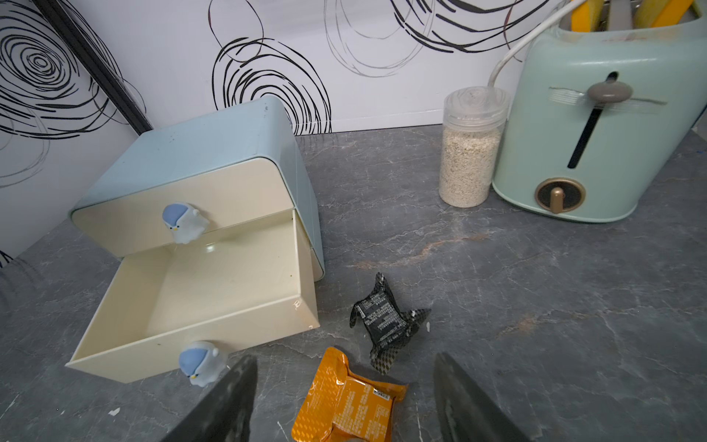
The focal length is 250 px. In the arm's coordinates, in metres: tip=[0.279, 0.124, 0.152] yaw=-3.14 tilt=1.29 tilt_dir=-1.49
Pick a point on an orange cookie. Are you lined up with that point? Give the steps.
Orange cookie: at (348, 398)
Where the gripper would land if lowered vertically: (391, 428)
Gap right in the image ≈ -0.033 m
Gap up in the image ≈ 0.019 m
Image right, in the arm's axes = (cos(yaw), sin(yaw)) = (cos(-3.14), sin(-3.14)) = (-1.000, -0.002)
Image up, in the arm's axes = (-sin(yaw), cos(yaw)) = (0.002, -1.000)
Move = gap right × image right + gap up × image up = -0.033 × (-1.000, -0.002) + 0.019 × (0.002, -1.000) = (0.033, -0.019) m
Target = tip + move = (0.279, 0.124) + (0.033, -0.019) = (0.312, 0.105) m
Length of the move = √(0.033² + (-0.019)²) = 0.038 m
Lined up (within 0.02 m)? 0.038 ≥ 0.02, so no
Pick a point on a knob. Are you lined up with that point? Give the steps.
Knob: at (200, 361)
Where the gripper would land if lowered vertically: (391, 428)
Gap right in the image ≈ -0.118 m
Gap up in the image ≈ 0.026 m
Image right, in the arm's axes = (cos(yaw), sin(yaw)) = (cos(-3.14), sin(-3.14)) = (-1.000, -0.002)
Image up, in the arm's axes = (-sin(yaw), cos(yaw)) = (0.002, -1.000)
Move = gap right × image right + gap up × image up = -0.118 × (-1.000, -0.002) + 0.026 × (0.002, -1.000) = (0.118, -0.026) m
Target = tip + move = (0.279, 0.124) + (0.118, -0.026) = (0.397, 0.098) m
Length of the move = √(0.118² + (-0.026)²) = 0.121 m
Lined up (within 0.02 m)? 0.121 ≥ 0.02, so no
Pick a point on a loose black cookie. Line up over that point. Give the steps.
Loose black cookie: at (386, 325)
Where the gripper would land if lowered vertically: (391, 428)
Gap right in the image ≈ 0.004 m
Gap up in the image ≈ 0.071 m
Image right, in the arm's axes = (cos(yaw), sin(yaw)) = (cos(-3.14), sin(-3.14)) = (-1.000, -0.002)
Image up, in the arm's axes = (-sin(yaw), cos(yaw)) = (0.002, -1.000)
Move = gap right × image right + gap up × image up = 0.004 × (-1.000, -0.002) + 0.071 × (0.002, -1.000) = (-0.004, -0.071) m
Target = tip + move = (0.279, 0.124) + (-0.004, -0.071) = (0.275, 0.053) m
Length of the move = √((-0.004)² + (-0.071)²) = 0.071 m
Lined up to begin with (within 0.02 m)? 0.071 ≥ 0.02, so no
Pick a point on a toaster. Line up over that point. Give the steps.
Toaster: at (611, 134)
Where the gripper would land if lowered vertically: (391, 428)
Gap right in the image ≈ 0.213 m
Gap up in the image ≈ 0.161 m
Image right, in the arm's axes = (cos(yaw), sin(yaw)) = (cos(-3.14), sin(-3.14)) = (-1.000, -0.002)
Image up, in the arm's axes = (-sin(yaw), cos(yaw)) = (0.002, -1.000)
Move = gap right × image right + gap up × image up = 0.213 × (-1.000, -0.002) + 0.161 × (0.002, -1.000) = (-0.213, -0.161) m
Target = tip + move = (0.279, 0.124) + (-0.213, -0.161) = (0.066, -0.037) m
Length of the move = √((-0.213)² + (-0.161)²) = 0.267 m
Lined up to begin with (within 0.02 m)? 0.267 ≥ 0.02, so no
